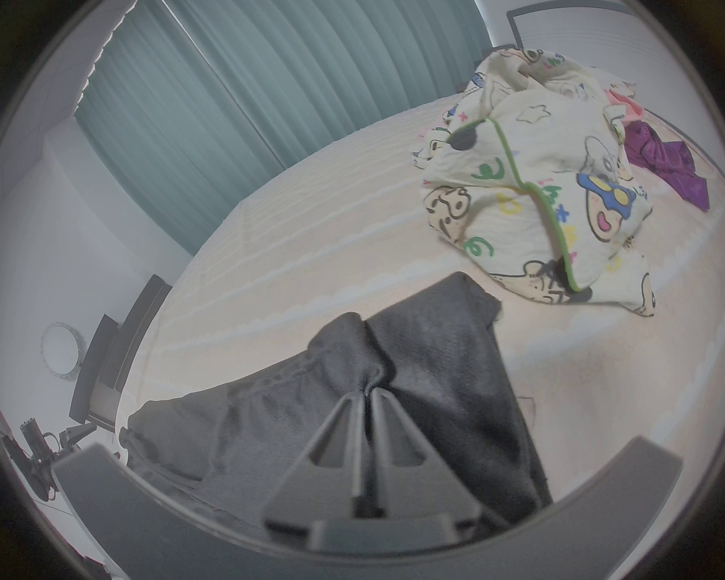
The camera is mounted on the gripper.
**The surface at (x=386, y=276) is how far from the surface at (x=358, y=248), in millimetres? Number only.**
53

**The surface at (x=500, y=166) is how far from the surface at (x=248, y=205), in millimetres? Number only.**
966

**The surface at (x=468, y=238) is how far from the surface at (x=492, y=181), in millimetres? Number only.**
35

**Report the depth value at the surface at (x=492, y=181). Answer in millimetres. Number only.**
83

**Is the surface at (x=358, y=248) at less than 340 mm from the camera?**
Yes.

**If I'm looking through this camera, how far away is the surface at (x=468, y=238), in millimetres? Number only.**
106

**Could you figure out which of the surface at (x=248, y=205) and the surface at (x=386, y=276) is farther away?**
surface at (x=248, y=205)

